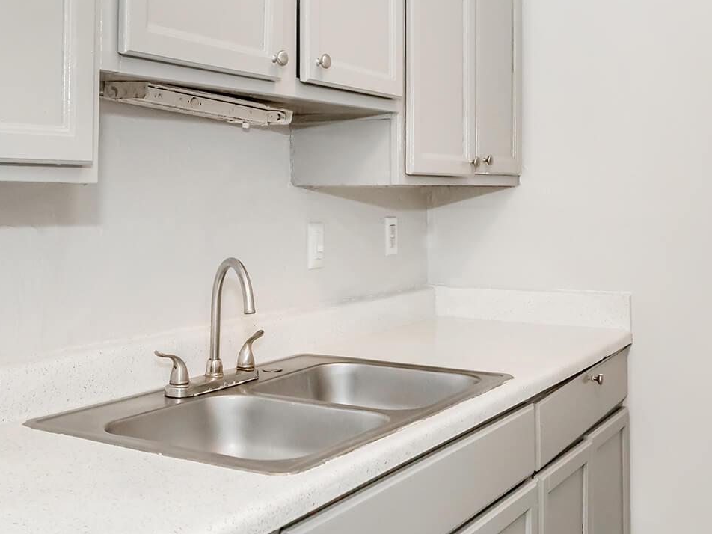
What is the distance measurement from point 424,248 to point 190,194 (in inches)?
48.1

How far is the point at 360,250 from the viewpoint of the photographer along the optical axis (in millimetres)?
2713

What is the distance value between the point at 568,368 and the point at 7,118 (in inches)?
59.1

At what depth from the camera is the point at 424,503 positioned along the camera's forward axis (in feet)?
5.18

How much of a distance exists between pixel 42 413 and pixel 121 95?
57 centimetres

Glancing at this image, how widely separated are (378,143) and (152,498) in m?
1.29

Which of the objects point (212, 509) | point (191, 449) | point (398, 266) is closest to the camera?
point (212, 509)

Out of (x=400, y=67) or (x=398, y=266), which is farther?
(x=398, y=266)

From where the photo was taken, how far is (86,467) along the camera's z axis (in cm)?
130

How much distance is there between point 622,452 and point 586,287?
1.59 ft

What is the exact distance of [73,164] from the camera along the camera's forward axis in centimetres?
133

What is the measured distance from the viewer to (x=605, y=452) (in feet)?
8.66

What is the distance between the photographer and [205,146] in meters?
2.08

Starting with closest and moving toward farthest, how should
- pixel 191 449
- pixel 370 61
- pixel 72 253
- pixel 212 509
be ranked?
pixel 212 509, pixel 191 449, pixel 72 253, pixel 370 61

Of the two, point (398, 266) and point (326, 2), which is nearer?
point (326, 2)

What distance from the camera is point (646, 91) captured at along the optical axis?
2.82 meters

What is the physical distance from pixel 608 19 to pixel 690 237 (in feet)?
2.21

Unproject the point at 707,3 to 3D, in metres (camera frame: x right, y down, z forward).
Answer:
(0.95, -0.72, 2.74)

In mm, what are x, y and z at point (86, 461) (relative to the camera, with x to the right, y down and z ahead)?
(-391, 282, 1329)

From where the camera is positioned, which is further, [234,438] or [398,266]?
[398,266]

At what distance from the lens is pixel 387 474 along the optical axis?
1.48m

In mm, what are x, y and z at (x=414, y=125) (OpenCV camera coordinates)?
(132, -341, 2306)

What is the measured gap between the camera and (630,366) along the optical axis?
2.88 metres
